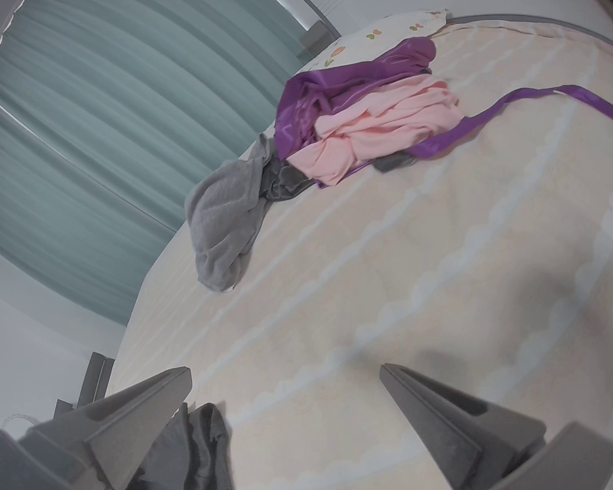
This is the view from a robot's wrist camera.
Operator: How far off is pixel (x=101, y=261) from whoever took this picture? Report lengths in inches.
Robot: ~53.3 in
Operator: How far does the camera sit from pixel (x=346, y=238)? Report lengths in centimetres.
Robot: ~21.1 cm
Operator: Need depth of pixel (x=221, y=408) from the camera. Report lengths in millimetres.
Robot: ~176 mm
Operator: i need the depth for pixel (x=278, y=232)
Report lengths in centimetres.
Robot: ~30.6 cm
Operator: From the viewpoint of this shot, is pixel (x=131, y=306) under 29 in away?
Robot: No
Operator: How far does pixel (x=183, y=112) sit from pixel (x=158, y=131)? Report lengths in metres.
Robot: ~0.205 m
